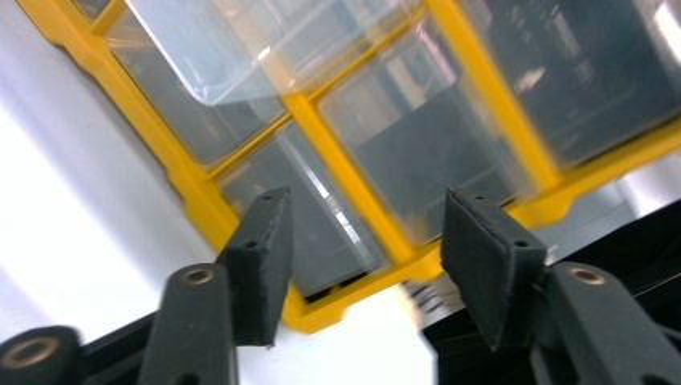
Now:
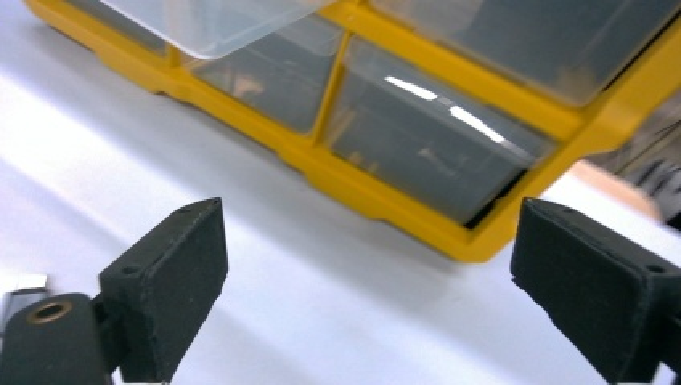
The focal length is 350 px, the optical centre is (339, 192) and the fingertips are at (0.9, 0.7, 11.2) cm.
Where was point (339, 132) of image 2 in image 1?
[233, 177]
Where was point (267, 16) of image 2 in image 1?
[243, 82]
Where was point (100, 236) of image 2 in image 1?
out of view
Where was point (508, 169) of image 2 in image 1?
[353, 267]
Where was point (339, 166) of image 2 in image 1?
[222, 207]
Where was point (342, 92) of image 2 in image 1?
[257, 151]
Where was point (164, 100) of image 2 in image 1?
[61, 55]
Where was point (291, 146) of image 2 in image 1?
[185, 172]
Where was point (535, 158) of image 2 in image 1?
[375, 267]
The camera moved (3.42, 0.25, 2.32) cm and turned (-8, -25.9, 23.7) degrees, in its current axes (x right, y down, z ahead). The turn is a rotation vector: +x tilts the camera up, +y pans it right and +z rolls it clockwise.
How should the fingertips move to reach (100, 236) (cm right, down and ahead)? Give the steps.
Same point in image 1: out of view, so can't triangulate
Estimated depth ≈ 18.1 cm
Right of the camera = (x - centre x) × depth / focal length = (100 - 339) × 18.1 / 350 = -12.4 cm
Down from the camera = (y - centre y) × depth / focal length = (236 - 192) × 18.1 / 350 = 2.3 cm
From the fingertips = (right, down, depth) - fingertips = (-12.4, 2.3, 18.1) - (0.9, 0.7, 11.2) = (-13.3, 1.6, 6.9) cm
If I closed now, would that point be between the fingertips? no
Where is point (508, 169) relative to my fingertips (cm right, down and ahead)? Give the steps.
Same point in image 1: (353, 267)
Lens distortion: small
With the camera's turn undone = (353, 267) rotated by (8, 25.9, -23.7) degrees = (544, 176)
Shift in x = 544 - 508 = 36 px
Pixels from centre = 544 - 339 = 205 px
Depth = (focal length × move right - pixels from centre × move ahead) / shift = (350 × 3.42 - 205 × 2.32) / 36 = (1197 - 475.6) / 36 = 721.4 / 36 = 20.0 cm
Right of the camera = (x - centre x) × depth / focal length = (508 - 339) × 20.0 / 350 = 9.7 cm
Down from the camera = (y - centre y) × depth / focal length = (169 - 192) × 20.0 / 350 = -1.3 cm
From the fingertips = (right, down, depth) - fingertips = (9.7, -1.3, 20.0) - (0.9, 0.7, 11.2) = (8.8, -2.0, 8.8) cm
If I closed now, would that point be between the fingertips? no
